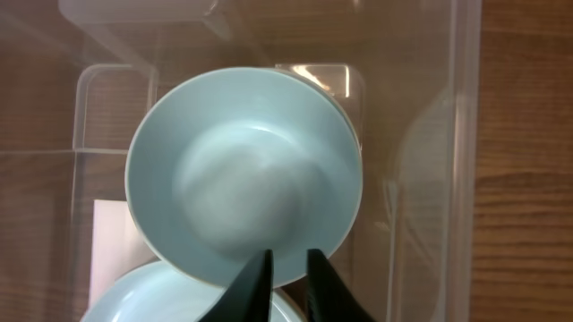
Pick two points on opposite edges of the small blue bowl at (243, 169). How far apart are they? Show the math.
Physical size ≈ 12.7 cm
Edges: (125, 175), (362, 179)
Apparent size = √((362 - 125)² + (179 - 175)²) = 237 px
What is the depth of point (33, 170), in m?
0.266
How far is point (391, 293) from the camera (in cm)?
21.2
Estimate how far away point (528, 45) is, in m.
0.205
